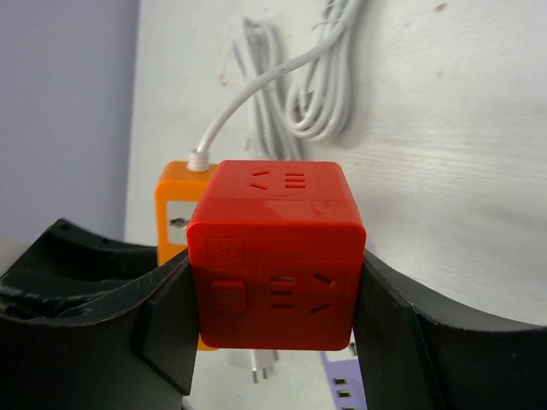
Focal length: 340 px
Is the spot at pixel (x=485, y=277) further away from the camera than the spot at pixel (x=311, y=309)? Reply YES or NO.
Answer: YES
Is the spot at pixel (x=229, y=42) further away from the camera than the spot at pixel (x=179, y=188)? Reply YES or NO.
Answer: YES
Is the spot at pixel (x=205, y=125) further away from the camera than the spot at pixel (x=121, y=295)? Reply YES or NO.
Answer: YES
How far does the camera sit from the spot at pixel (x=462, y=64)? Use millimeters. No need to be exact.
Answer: 224
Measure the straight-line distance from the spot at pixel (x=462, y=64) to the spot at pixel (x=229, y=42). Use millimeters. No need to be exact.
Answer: 287
